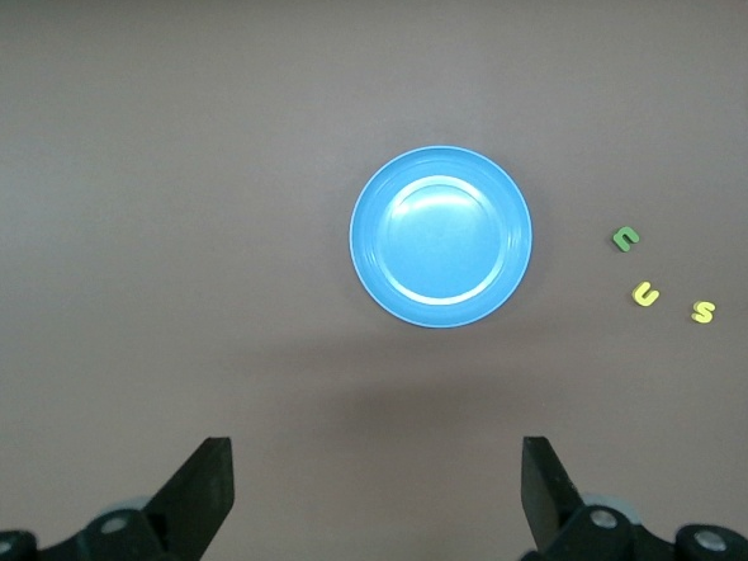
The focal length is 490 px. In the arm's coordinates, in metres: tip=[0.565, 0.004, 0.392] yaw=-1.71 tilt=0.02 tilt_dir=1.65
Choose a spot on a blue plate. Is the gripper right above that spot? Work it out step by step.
Blue plate: pixel (440, 230)
Spot straight below the gripper: (408, 285)
Offset right in the picture ≈ 0.037 m
Offset up in the picture ≈ 0.061 m
Picture right, in the arm's axes = (cos(yaw), sin(yaw)) = (cos(-1.71), sin(-1.71)) = (-0.139, -0.990)
Picture up, in the arm's axes = (-sin(yaw), cos(yaw)) = (0.990, -0.139)
Move = offset right * picture right + offset up * picture up = 0.037 * (-0.139, -0.990) + 0.061 * (0.990, -0.139) = (0.055, -0.045) m
New position = tip + move = (0.565, 0.004) + (0.055, -0.045) = (0.620, -0.041) m
Distance to move = sqrt(0.055^2 + (-0.045)^2) = 0.071 m
Lined up (within 0.02 m)? 0.071 >= 0.02, so no
